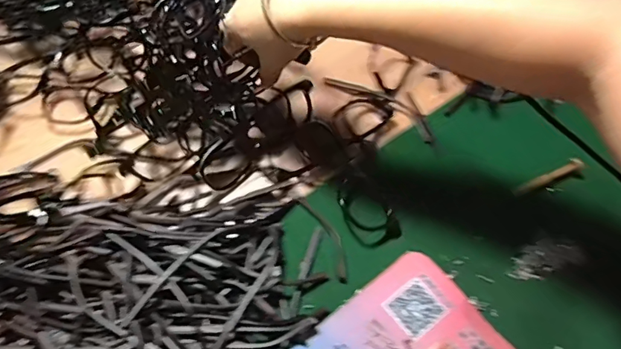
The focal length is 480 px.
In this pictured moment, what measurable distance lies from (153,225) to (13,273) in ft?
0.35

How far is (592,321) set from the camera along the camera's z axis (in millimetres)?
404

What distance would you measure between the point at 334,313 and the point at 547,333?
0.591 feet

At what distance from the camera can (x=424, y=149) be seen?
480 millimetres

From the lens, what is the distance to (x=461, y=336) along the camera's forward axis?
39.7cm

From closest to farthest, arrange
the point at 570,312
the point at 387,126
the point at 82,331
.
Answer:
the point at 82,331
the point at 570,312
the point at 387,126

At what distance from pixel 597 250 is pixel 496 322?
12.0cm

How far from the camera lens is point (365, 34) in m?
0.33

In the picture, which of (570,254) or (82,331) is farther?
(570,254)

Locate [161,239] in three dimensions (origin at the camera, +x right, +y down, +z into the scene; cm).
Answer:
(-12.3, 5.4, 40.0)

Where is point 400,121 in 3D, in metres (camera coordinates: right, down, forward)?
(0.092, -0.054, 0.495)

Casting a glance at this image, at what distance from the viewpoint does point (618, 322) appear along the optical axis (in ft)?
1.32

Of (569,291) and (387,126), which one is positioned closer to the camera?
(569,291)

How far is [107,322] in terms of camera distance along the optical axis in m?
0.37

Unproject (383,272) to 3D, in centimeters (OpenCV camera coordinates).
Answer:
(6.4, 8.6, 42.4)

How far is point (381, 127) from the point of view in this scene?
0.49 metres

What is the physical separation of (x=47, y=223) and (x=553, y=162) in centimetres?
49.3

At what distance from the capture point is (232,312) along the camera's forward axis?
38.3 cm

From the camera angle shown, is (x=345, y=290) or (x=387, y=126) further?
(x=387, y=126)

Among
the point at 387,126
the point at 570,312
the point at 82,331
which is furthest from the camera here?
the point at 387,126

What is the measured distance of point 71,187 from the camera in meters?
0.45

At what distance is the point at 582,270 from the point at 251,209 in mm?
300

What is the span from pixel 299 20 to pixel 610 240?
33.9 cm
